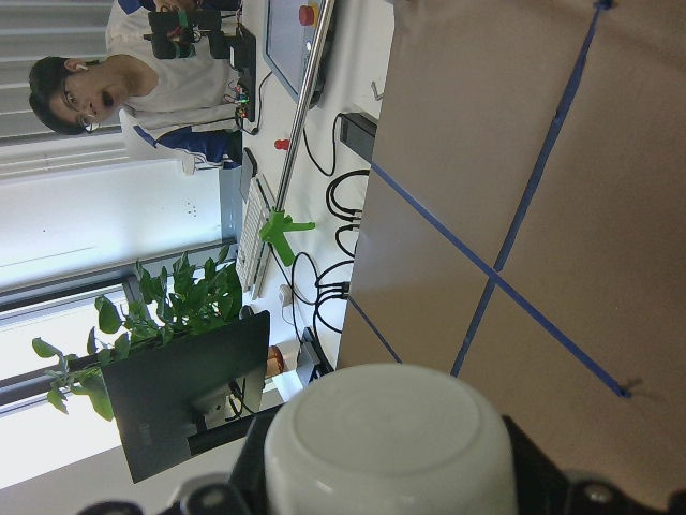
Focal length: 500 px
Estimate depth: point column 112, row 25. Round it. 1.37 m
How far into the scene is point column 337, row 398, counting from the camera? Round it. 0.13 m
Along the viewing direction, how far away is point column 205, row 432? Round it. 1.09 m
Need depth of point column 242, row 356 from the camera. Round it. 1.03 m
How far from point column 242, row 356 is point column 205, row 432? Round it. 0.21 m
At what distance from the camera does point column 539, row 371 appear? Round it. 0.48 m
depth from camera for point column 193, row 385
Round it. 1.00 m
